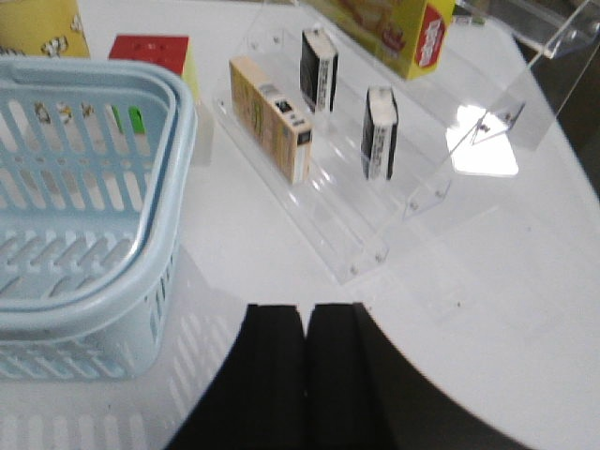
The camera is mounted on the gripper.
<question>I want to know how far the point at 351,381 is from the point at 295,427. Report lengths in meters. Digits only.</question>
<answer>0.018</answer>
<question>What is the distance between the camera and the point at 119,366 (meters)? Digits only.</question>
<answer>0.346</answer>
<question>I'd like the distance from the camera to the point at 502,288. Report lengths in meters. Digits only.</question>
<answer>0.474</answer>
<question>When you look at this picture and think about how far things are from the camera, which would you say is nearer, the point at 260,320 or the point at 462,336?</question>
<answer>point at 260,320</answer>
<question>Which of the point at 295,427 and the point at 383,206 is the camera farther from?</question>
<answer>point at 383,206</answer>
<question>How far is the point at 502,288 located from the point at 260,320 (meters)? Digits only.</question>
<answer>0.431</answer>
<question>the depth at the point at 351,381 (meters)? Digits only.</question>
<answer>0.087</answer>
